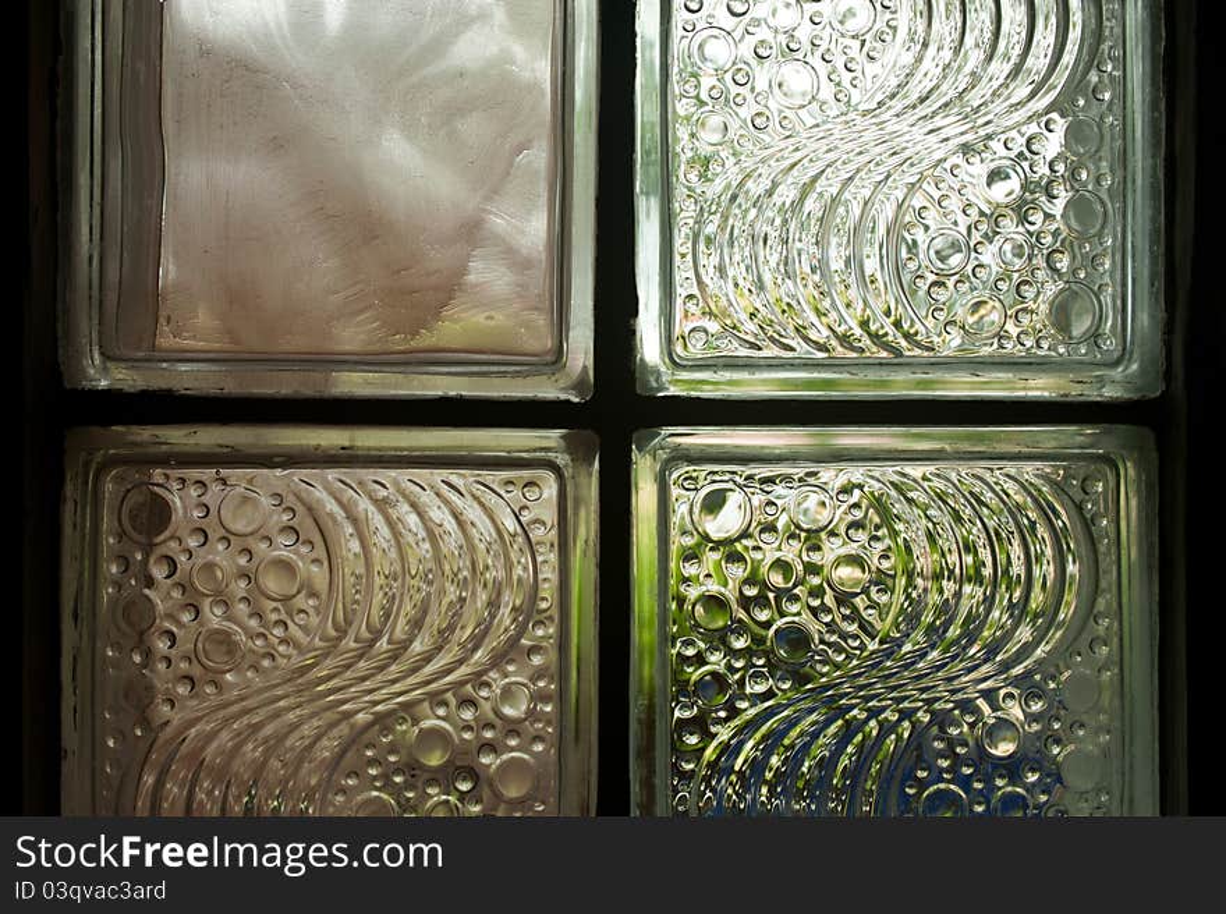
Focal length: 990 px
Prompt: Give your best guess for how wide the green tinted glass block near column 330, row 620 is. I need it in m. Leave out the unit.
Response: 0.188

